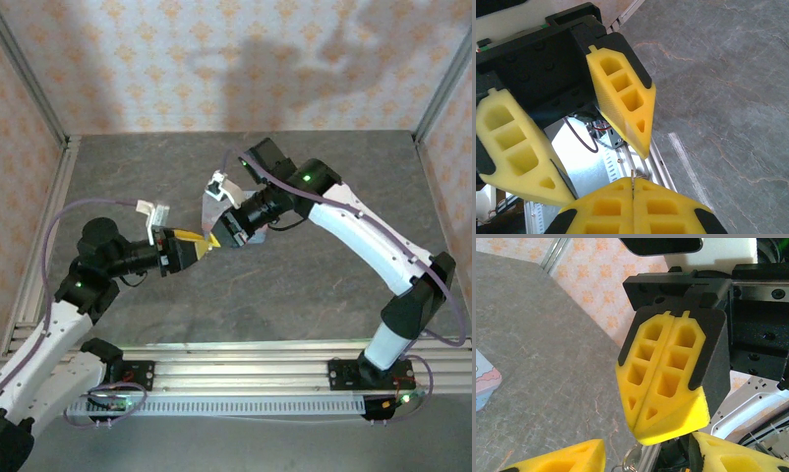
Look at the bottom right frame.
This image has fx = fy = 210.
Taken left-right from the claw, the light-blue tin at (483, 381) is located 22cm to the left.
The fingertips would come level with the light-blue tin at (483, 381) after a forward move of 17cm.
